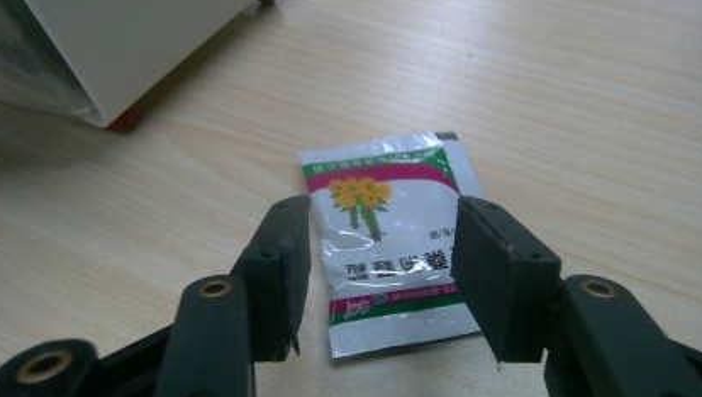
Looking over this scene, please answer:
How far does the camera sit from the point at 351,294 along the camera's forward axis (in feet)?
0.376

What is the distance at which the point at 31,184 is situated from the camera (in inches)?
5.66

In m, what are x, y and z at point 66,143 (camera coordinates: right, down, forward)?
(-0.122, -0.024, 0.156)

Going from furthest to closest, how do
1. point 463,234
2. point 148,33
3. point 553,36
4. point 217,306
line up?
point 553,36, point 148,33, point 463,234, point 217,306

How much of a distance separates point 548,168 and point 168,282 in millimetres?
158

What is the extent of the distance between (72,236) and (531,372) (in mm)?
163

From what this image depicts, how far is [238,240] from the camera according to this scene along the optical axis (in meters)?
0.134

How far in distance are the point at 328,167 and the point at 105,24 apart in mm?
90

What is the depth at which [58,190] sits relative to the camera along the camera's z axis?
0.142 meters

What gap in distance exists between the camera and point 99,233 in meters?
0.133

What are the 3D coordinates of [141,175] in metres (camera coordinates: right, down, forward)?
(-0.085, -0.009, 0.148)

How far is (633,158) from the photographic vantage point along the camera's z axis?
0.166 metres

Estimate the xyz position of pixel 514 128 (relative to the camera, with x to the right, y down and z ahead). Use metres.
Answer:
(0.077, -0.033, 0.174)

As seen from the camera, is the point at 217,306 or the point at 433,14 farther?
the point at 433,14

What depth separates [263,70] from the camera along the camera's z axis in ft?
0.622

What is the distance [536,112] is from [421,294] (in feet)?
0.389

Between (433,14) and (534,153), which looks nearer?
(534,153)

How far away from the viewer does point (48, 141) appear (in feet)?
0.513

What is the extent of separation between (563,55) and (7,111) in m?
0.285

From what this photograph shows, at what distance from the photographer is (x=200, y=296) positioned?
0.063m

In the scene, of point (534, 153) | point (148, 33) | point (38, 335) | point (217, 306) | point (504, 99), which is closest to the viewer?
point (217, 306)

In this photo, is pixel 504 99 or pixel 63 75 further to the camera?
pixel 504 99

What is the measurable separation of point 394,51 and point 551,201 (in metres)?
0.114
